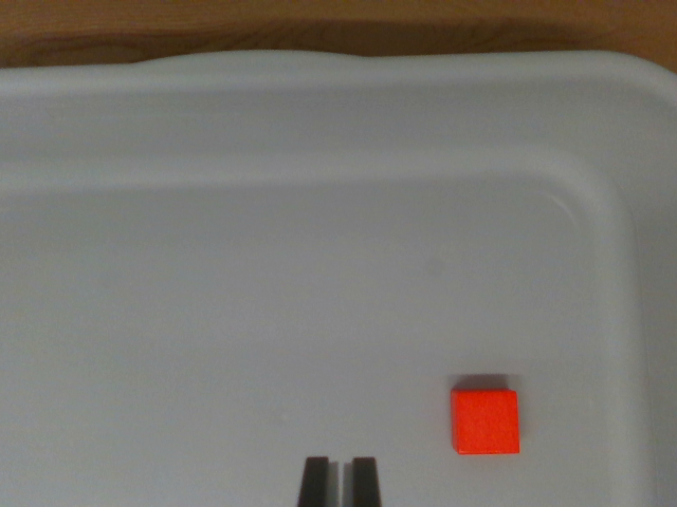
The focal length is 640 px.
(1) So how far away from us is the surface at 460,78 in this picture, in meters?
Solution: 0.388 meters
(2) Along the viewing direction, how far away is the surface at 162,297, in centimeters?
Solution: 48.8 centimeters
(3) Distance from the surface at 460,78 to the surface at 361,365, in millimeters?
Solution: 221 millimeters
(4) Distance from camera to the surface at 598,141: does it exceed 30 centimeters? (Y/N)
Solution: Y
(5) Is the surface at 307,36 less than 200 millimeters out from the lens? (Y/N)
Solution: N
